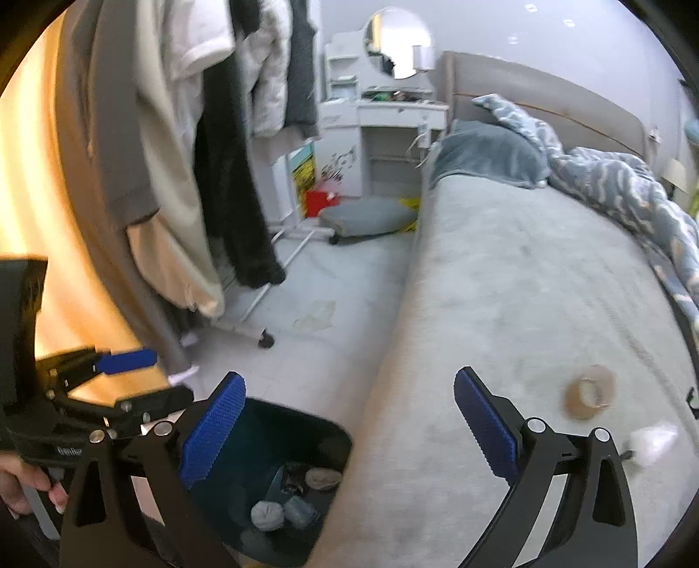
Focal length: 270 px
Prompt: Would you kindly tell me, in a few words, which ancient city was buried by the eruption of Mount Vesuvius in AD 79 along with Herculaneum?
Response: Pompeii, in Roman Italy

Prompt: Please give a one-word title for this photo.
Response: Bedroom

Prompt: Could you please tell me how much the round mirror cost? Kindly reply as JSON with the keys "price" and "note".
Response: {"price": null, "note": "The price can't be told from the photo."}

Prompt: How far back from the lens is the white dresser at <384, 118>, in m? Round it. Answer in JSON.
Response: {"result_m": 1.2}

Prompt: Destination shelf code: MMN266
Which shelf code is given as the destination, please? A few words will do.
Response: Shelf code MMN266

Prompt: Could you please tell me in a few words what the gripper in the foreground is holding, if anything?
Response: Nothing, it's empty

